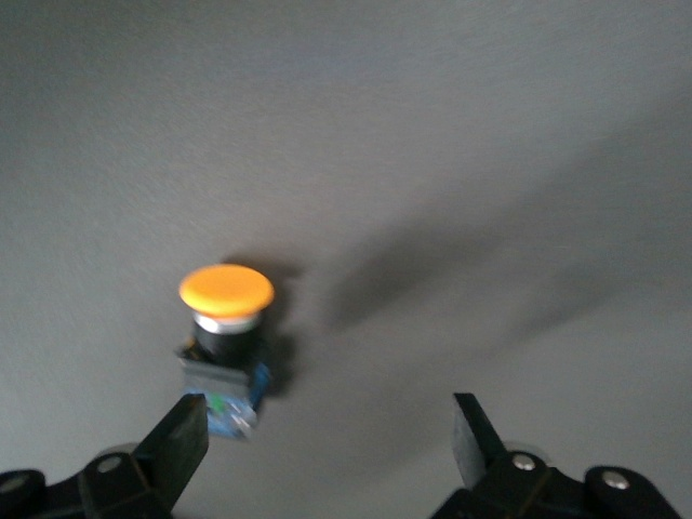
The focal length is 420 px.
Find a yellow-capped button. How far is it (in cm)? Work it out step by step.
Position in the image: (217, 291)
Edge pixels: (180, 291), (273, 291)
Apparent size = 273 - 180 = 93 px
Physical size ≈ 4.0 cm
Distance from the camera = focal length * physical size / apparent size = 420 * 4.0 / 93 = 18.1 cm
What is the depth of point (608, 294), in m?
0.192
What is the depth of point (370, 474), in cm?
23.9
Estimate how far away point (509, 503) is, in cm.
8.8
